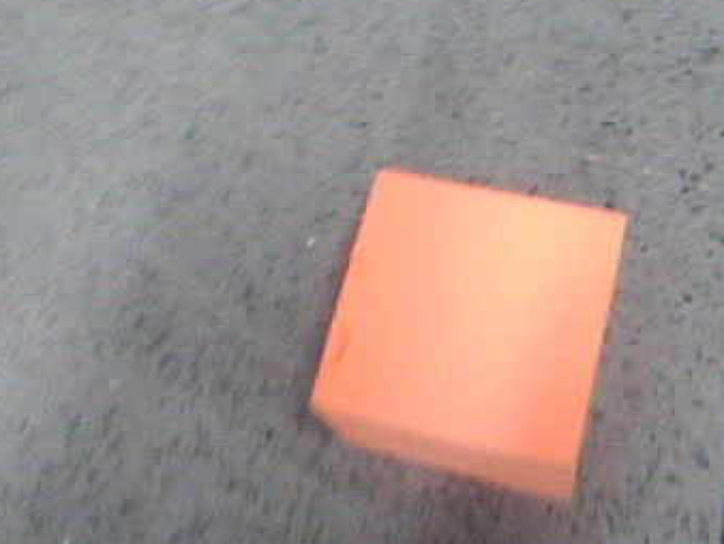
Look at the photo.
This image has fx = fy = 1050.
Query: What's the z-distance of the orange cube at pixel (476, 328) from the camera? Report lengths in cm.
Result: ~24.2 cm.
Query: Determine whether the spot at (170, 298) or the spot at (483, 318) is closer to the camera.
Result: The spot at (483, 318).
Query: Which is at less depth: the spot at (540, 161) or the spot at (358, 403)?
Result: The spot at (358, 403).
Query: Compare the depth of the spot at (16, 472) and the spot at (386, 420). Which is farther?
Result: The spot at (16, 472).
